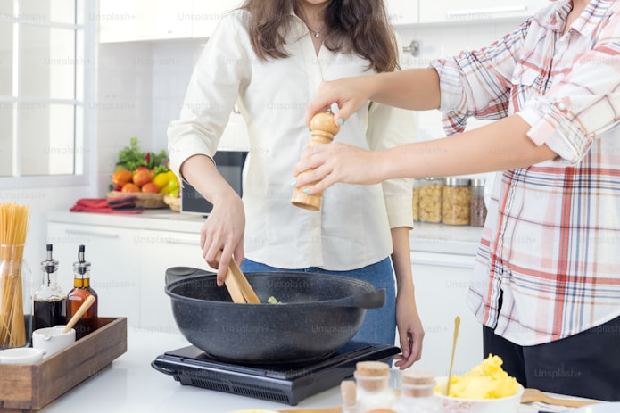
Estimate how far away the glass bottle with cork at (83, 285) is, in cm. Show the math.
Edges: (82, 244), (81, 338)
Actual size ≈ 15.7 cm
Apparent size = √((82 − 81)² + (338 − 244)²) = 94 px
Focal length ≈ 830 px
Distance = focal length × actual size / apparent size = 830 × 15.7 / 94 = 138.6 cm
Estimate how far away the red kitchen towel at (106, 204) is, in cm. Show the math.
Edges: (69, 209), (141, 208)
Actual size ≈ 32.9 cm
Apparent size = √((141 − 69)² + (209 − 208)²) = 72 px
Distance = focal length × actual size / apparent size = 830 × 32.9 / 72 = 379.3 cm
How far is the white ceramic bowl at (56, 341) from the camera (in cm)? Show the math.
Edges: (32, 344), (75, 336)
Actual size ≈ 6.7 cm
Apparent size = √((75 − 32)² + (344 − 336)²) = 44 px
Distance = focal length × actual size / apparent size = 830 × 6.7 / 44 = 126.4 cm
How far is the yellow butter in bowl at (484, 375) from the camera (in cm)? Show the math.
Edges: (437, 393), (502, 360)
Actual size ≈ 8.5 cm
Apparent size = √((502 − 437)² + (393 − 360)²) = 73 px
Distance = focal length × actual size / apparent size = 830 × 8.5 / 73 = 96.6 cm
